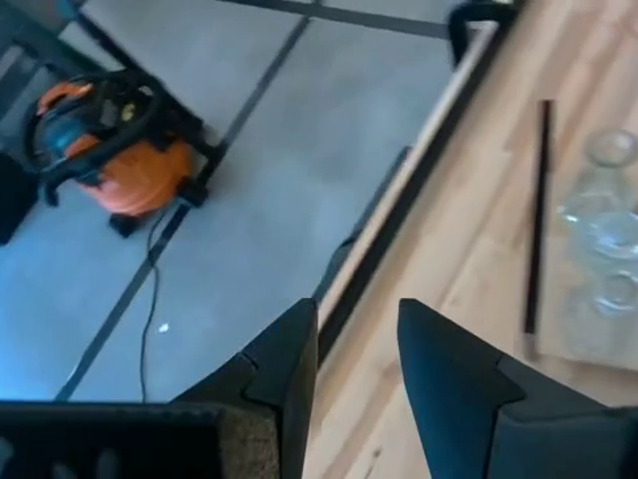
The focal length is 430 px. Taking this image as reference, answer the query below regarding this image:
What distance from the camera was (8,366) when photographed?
6.907 feet

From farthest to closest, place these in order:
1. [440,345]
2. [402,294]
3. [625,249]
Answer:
[402,294] → [625,249] → [440,345]

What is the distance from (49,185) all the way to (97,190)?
0.630ft

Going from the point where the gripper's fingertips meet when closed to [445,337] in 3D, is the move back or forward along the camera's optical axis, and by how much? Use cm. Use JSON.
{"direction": "back", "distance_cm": 2.7}

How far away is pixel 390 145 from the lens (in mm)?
1656

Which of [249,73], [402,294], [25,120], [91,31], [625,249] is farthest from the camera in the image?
[249,73]

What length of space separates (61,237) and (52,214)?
199 millimetres

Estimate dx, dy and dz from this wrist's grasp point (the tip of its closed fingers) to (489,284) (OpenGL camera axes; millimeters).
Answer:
(190, -32, -394)

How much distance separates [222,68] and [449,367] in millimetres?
2419

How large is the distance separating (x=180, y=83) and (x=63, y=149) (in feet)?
2.99

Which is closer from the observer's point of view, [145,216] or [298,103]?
[298,103]

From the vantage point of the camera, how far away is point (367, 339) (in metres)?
0.54

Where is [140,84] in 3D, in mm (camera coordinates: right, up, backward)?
(-691, 599, -1670)

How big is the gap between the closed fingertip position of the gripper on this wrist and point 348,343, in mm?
453

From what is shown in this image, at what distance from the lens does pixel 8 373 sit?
2.09 meters

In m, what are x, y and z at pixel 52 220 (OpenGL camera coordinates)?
(-1.471, 0.106, -2.381)

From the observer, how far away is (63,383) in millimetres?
1914

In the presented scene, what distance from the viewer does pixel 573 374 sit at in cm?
43.6

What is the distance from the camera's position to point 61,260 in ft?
7.31

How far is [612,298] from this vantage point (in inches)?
11.42

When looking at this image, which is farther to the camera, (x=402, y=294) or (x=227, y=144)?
(x=227, y=144)

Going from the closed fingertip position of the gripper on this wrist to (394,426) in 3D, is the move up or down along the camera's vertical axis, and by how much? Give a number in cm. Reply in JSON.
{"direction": "down", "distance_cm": 19.4}

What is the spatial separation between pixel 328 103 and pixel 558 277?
1.58 m

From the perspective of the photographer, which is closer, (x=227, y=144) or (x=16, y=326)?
(x=227, y=144)

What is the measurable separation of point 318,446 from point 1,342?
2.35m

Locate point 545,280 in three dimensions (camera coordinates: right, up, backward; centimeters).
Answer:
(23.4, -4.2, -43.8)

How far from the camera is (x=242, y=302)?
1.68m
